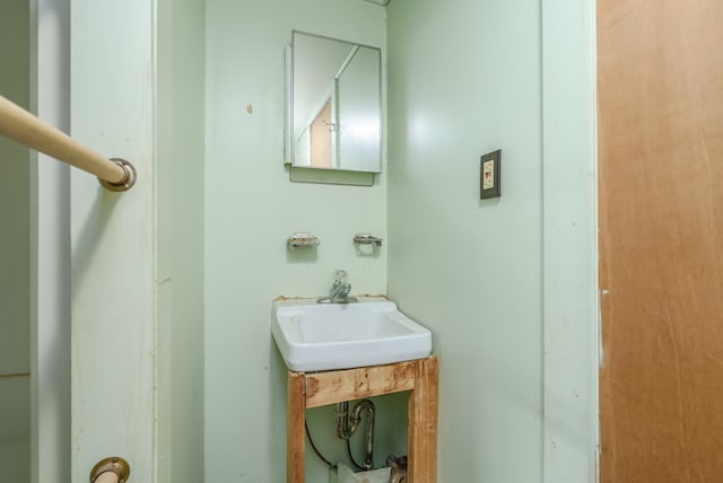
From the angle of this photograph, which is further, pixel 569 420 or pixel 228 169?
pixel 228 169

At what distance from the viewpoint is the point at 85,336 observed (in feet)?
1.41

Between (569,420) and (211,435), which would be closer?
(569,420)

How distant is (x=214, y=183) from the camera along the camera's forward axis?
118 cm

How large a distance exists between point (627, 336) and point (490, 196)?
1.27 feet

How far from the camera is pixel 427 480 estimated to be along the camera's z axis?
90cm

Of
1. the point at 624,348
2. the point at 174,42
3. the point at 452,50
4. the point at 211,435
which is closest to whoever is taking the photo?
the point at 624,348

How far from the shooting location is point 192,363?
93 centimetres

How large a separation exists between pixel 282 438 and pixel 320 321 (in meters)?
0.55

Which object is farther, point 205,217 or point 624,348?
point 205,217

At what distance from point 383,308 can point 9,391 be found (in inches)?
48.3

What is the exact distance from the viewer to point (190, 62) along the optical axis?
35.4 inches

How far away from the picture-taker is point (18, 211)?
916 millimetres

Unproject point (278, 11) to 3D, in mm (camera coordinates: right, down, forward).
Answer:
(-352, -975, 1262)

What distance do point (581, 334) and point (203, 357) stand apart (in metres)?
1.21

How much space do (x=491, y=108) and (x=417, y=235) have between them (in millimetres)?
488

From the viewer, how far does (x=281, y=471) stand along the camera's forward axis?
1244mm

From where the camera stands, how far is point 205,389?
1158 millimetres

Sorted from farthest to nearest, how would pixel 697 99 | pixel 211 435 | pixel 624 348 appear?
pixel 211 435, pixel 624 348, pixel 697 99

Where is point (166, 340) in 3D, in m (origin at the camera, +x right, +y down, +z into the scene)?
(-0.38, 0.19, 0.57)

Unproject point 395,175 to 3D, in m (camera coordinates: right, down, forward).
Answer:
(0.15, -0.29, 1.30)

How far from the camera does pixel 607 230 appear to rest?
0.49 meters

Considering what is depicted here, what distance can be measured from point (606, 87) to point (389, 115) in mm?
986
